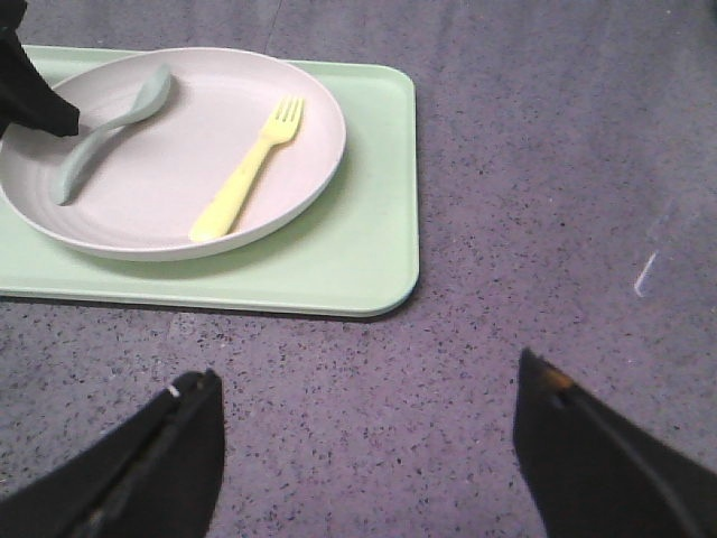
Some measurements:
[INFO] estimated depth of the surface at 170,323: 31 centimeters.
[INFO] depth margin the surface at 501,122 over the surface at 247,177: 6 centimeters.
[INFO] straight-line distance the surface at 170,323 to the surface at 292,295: 7 centimeters.
